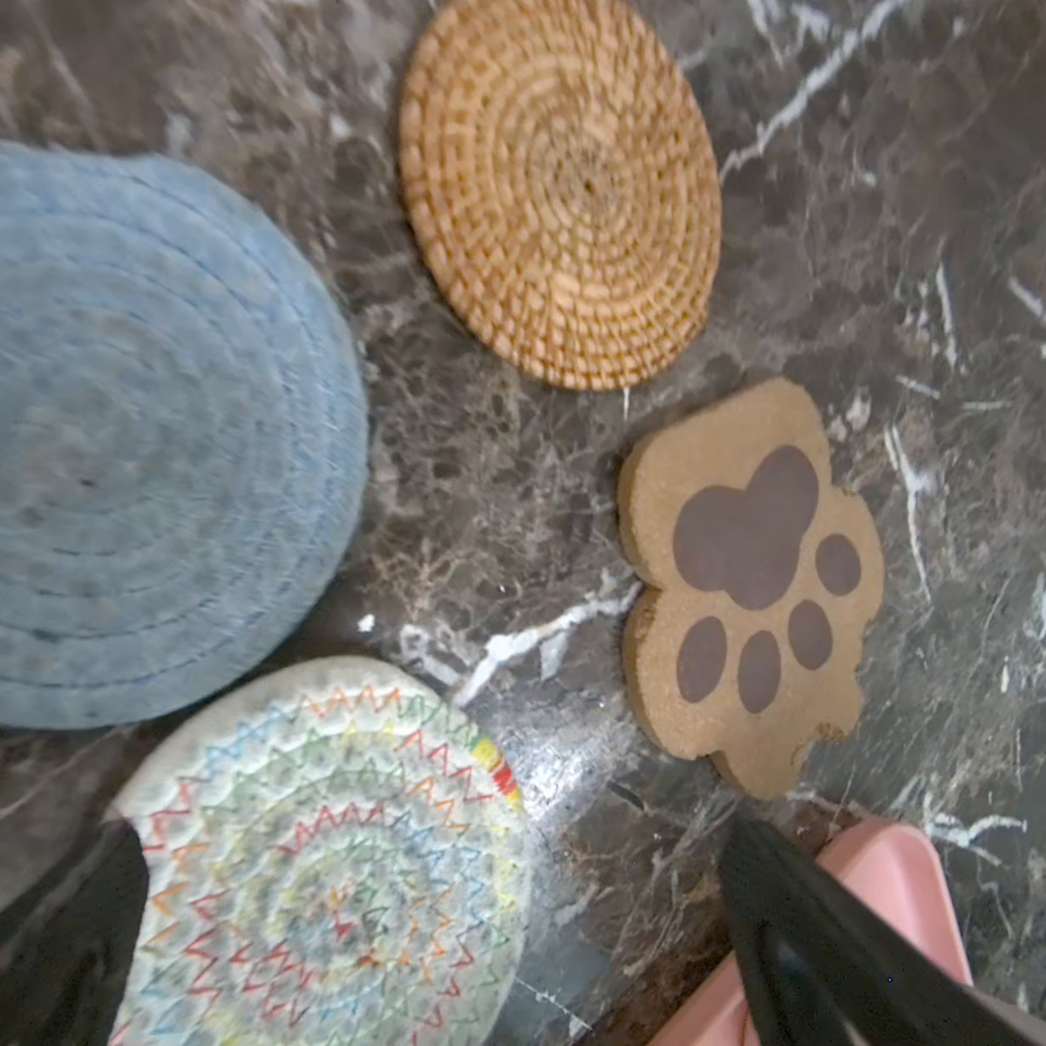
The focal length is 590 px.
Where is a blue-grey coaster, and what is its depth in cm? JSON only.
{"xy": [51, 404], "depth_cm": 11.1}
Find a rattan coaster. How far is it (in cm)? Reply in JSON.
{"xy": [562, 198], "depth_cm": 16.0}
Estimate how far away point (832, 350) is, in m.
0.214
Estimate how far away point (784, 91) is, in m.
0.203
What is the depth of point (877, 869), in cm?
21.7
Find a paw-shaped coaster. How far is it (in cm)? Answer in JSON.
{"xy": [749, 542], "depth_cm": 18.7}
